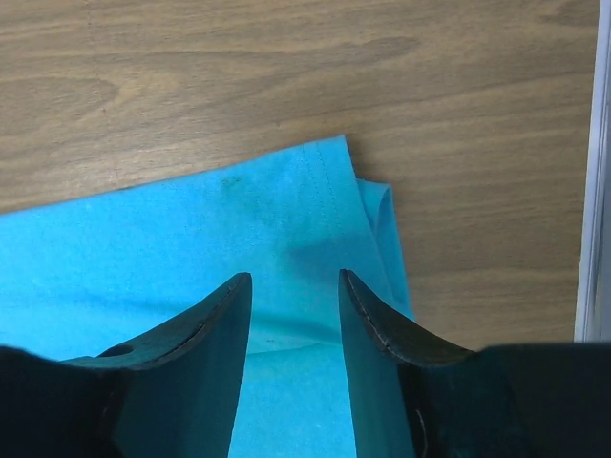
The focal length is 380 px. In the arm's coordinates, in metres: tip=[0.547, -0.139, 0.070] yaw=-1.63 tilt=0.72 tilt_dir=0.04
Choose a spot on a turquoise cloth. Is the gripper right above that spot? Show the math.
Turquoise cloth: at (98, 267)
Where the gripper would land: (302, 262)
Offset right in the picture ≈ -0.104 m
Offset up in the picture ≈ -0.004 m
Picture right, in the arm's axes = (cos(yaw), sin(yaw)) = (cos(-1.63), sin(-1.63)) = (-0.059, -0.998)
Picture up, in the arm's axes = (-sin(yaw), cos(yaw)) = (0.998, -0.059)
Move = offset right · picture right + offset up · picture up = -0.104 · (-0.059, -0.998) + (-0.004) · (0.998, -0.059) = (0.002, 0.104) m
New position = tip + move = (0.547, -0.139) + (0.002, 0.104) = (0.549, -0.035) m
Distance to move = √(0.002² + 0.104²) = 0.104 m
Lined up (within 0.02 m)? 0.104 ≥ 0.02, so no
